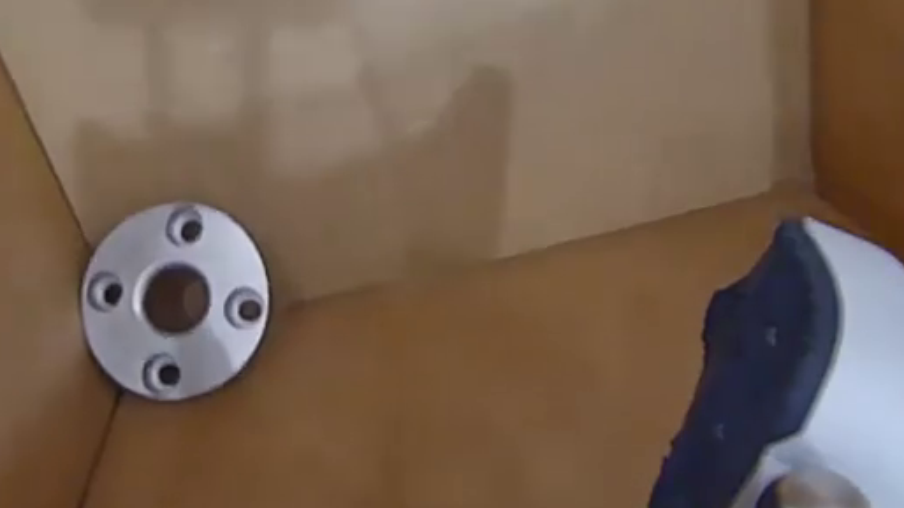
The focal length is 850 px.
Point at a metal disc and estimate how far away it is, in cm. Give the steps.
Location: (178, 278)
Opposite edges: (175, 204), (175, 399)
Span in pixels = 399 - 204 = 195 px
True span ≈ 5.7 cm
Depth = focal length × true span / span in pixels = 850 × 5.7 / 195 = 24.8 cm
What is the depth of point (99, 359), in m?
0.244
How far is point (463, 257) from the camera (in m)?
0.266
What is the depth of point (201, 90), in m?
0.238
